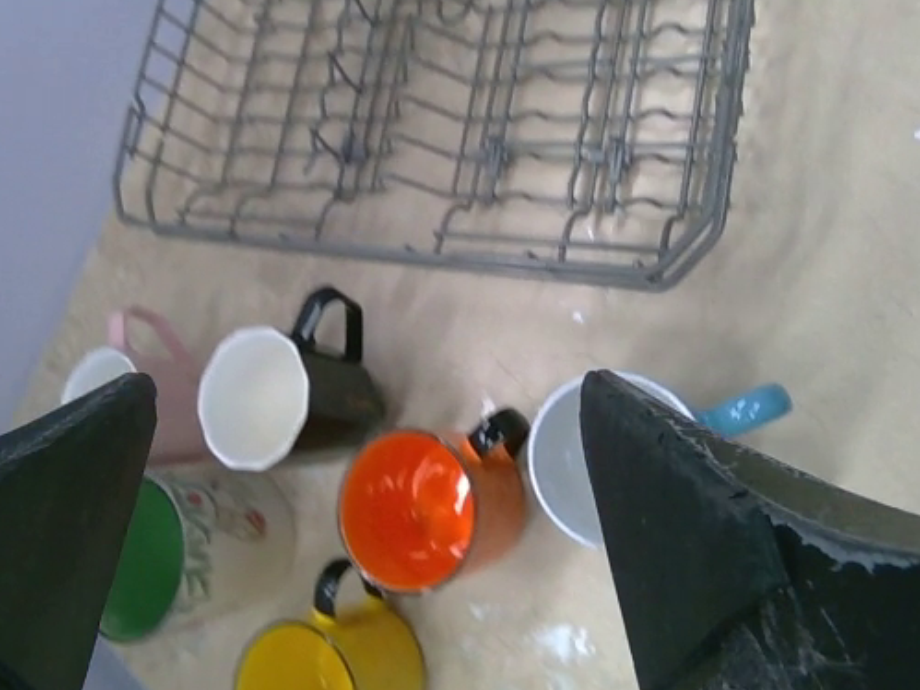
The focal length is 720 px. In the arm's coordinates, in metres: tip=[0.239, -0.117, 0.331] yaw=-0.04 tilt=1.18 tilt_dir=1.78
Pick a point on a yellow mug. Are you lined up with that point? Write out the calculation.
Yellow mug: at (336, 659)
Spot straight below the gripper: (664, 443)
Offset right in the image ≈ -0.176 m
Offset up in the image ≈ -0.119 m
Image right, in the arm's axes = (cos(yaw), sin(yaw)) = (cos(-0.04), sin(-0.04)) = (0.999, -0.040)
Image up, in the arm's axes = (-sin(yaw), cos(yaw)) = (0.040, 0.999)
Move = offset right × image right + offset up × image up = -0.176 × (0.999, -0.040) + (-0.119) × (0.040, 0.999) = (-0.181, -0.112) m
Target = tip + move = (0.239, -0.117) + (-0.181, -0.112) = (0.058, -0.229) m
Distance to move = √((-0.181)² + (-0.112)²) = 0.213 m
Lined up (within 0.02 m)? 0.213 ≥ 0.02, so no
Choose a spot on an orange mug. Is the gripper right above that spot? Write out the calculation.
Orange mug: at (430, 502)
Spot straight below the gripper: (664, 443)
Offset right in the image ≈ -0.150 m
Offset up in the image ≈ -0.035 m
Image right, in the arm's axes = (cos(yaw), sin(yaw)) = (cos(-0.04), sin(-0.04)) = (0.999, -0.040)
Image up, in the arm's axes = (-sin(yaw), cos(yaw)) = (0.040, 0.999)
Move = offset right × image right + offset up × image up = -0.150 × (0.999, -0.040) + (-0.035) × (0.040, 0.999) = (-0.151, -0.029) m
Target = tip + move = (0.239, -0.117) + (-0.151, -0.029) = (0.088, -0.146) m
Distance to move = √((-0.151)² + (-0.029)²) = 0.154 m
Lined up (within 0.02 m)? 0.154 ≥ 0.02, so no
